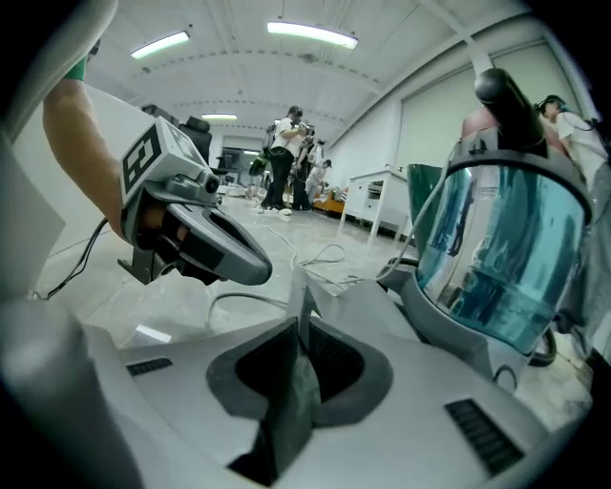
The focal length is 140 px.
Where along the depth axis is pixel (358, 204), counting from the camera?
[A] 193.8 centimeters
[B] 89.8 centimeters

[A]

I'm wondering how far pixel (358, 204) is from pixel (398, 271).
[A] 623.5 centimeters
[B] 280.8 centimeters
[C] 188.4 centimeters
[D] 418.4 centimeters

[C]

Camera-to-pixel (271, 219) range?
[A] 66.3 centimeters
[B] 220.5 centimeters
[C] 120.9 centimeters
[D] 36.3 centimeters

[C]

